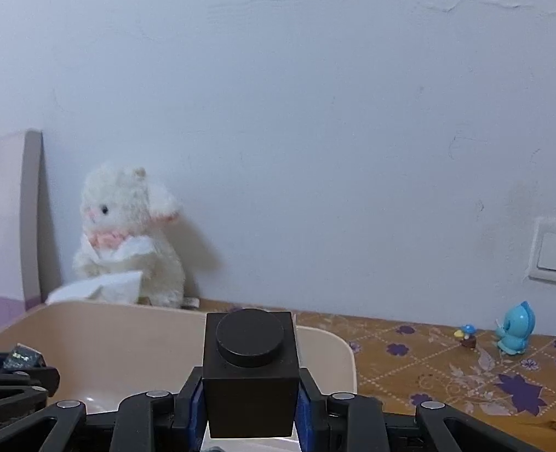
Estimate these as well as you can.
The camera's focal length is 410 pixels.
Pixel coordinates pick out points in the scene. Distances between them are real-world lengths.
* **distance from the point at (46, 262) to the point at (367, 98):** 0.639 m.
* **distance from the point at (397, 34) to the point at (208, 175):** 0.334 m.
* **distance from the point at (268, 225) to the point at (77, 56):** 0.428 m.
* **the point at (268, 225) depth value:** 0.590 m.
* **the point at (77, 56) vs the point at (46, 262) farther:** The point at (46, 262).
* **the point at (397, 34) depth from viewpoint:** 0.482 m.
